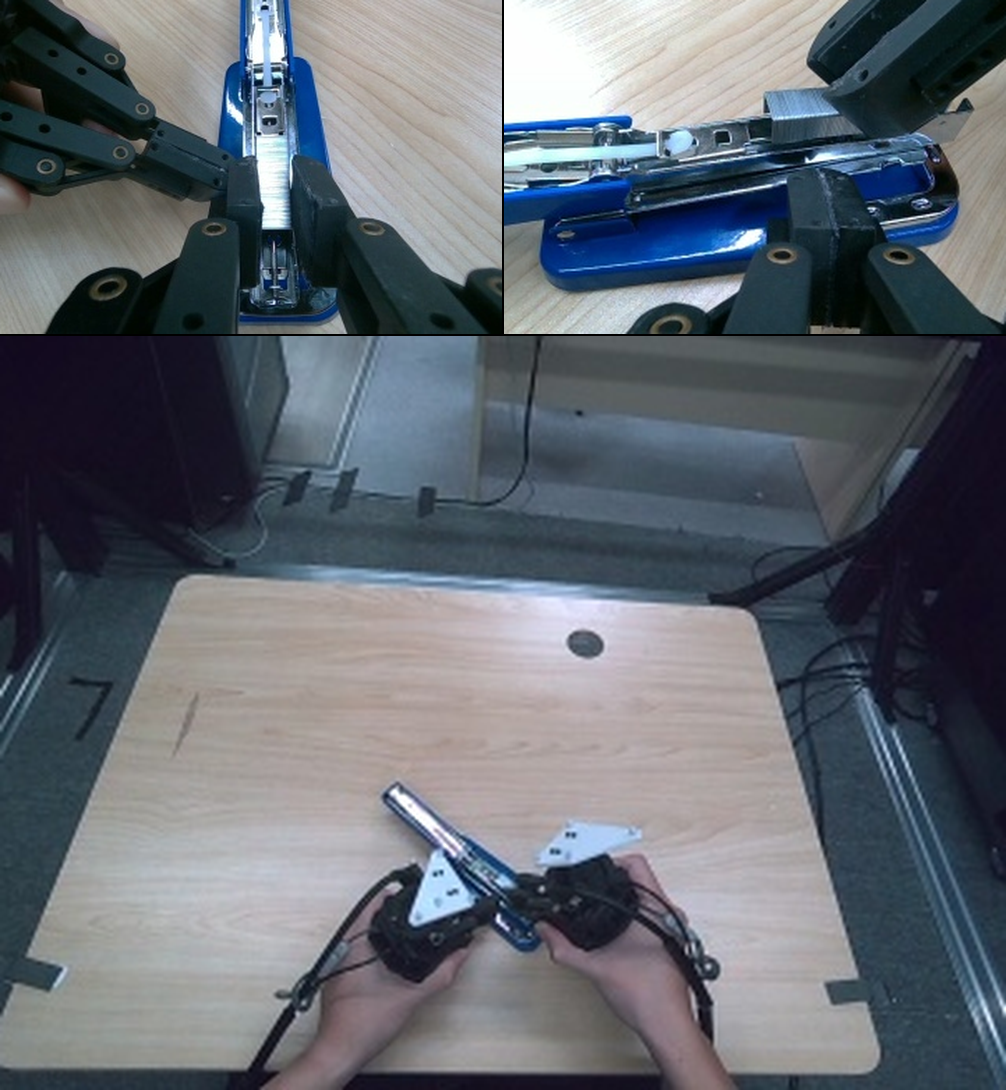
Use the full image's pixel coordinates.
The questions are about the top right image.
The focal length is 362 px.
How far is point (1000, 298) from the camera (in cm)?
11.5
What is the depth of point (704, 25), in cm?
18.7
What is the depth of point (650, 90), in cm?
15.7
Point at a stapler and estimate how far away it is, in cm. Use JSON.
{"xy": [704, 236], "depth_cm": 10.7}
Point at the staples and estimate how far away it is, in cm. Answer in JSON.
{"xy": [800, 113], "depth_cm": 9.9}
